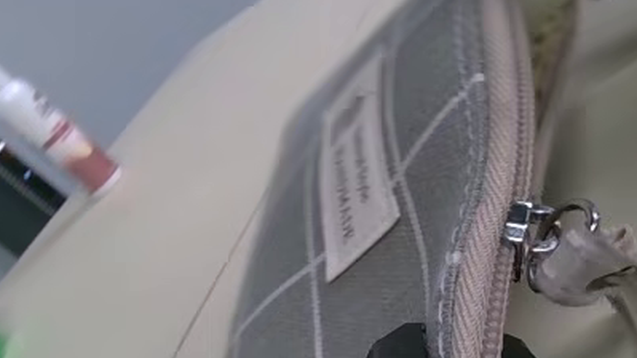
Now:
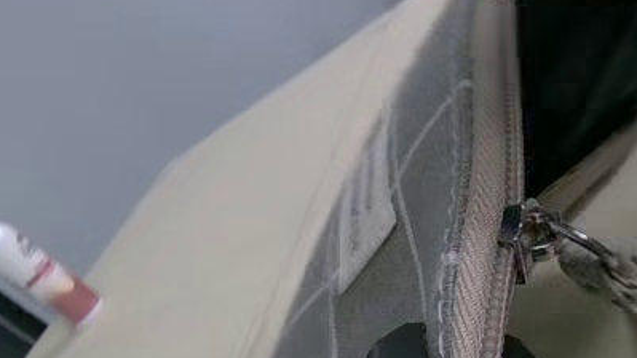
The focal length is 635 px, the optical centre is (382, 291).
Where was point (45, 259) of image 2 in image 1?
[63, 121]
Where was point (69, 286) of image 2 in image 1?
[86, 152]
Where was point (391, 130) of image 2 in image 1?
moved
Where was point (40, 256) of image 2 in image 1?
[58, 117]
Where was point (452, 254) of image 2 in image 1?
moved
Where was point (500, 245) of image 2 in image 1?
on the gripper
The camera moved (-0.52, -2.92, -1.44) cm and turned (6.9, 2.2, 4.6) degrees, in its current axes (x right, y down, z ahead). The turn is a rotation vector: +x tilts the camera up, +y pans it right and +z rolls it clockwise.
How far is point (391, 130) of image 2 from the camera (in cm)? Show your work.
Same point in image 1: it moved, so can't triangulate
Depth ~ 14.4 cm
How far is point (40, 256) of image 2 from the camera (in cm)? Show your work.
Same point in image 1: (58, 117)
Lens distortion: small
Without the rotation = (58, 117) rotated by (-6.9, -2.2, -4.6) degrees = (25, 221)
Shift in y = 221 - 256 = -35 px
Pixels from centre = 221 - 291 = -70 px
Depth = (focal length * move down - pixels from centre * move ahead) / shift = (635 * (-2.92) - (-70) * (-1.44)) / (-35) = (-1854.2 - 100.8) / (-35) = -1955 / (-35) = 55.9 cm
